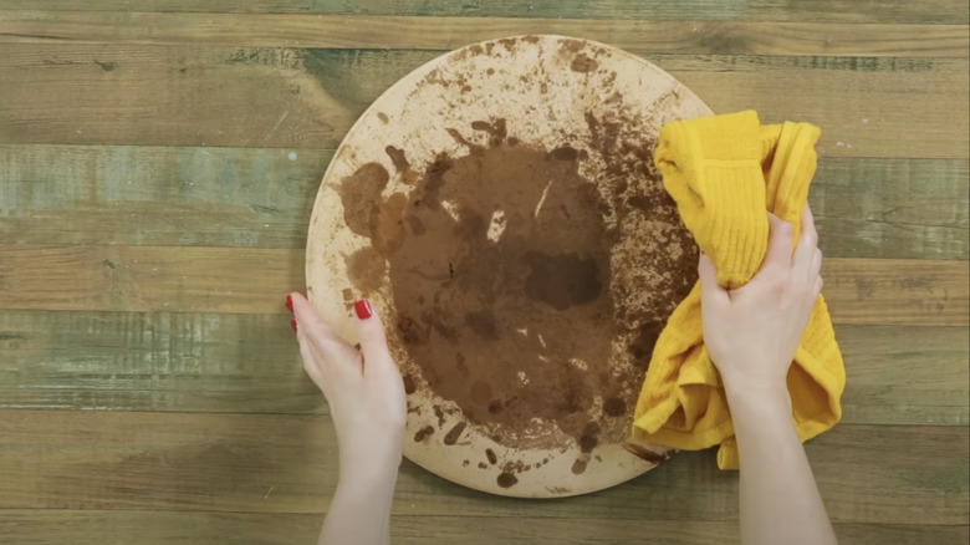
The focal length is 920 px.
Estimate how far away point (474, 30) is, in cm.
83.3
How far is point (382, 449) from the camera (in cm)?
78.0
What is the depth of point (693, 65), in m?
0.835
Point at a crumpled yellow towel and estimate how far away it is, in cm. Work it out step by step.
Pixel: (738, 248)
Endpoints: (723, 467), (743, 113)
Size in pixels = sqrt((743 - 723)**2 + (467 - 113)**2) = 355 px
Real size ~ 28.5 cm
Depth = focal length * real size / size in pixels = 920 * 28.5 / 355 = 73.9 cm
